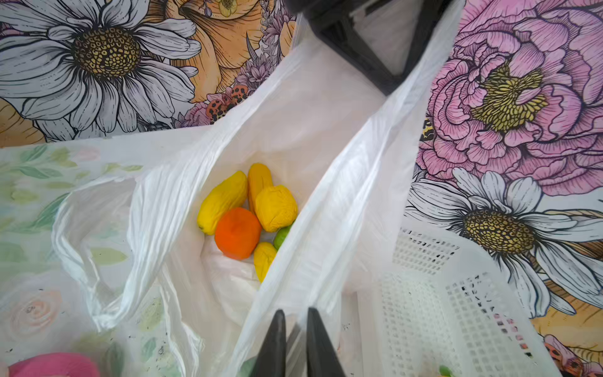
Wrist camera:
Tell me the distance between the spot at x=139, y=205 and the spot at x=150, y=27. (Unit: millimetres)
438

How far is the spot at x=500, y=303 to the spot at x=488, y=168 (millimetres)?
222

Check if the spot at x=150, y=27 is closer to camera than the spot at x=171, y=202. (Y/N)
N

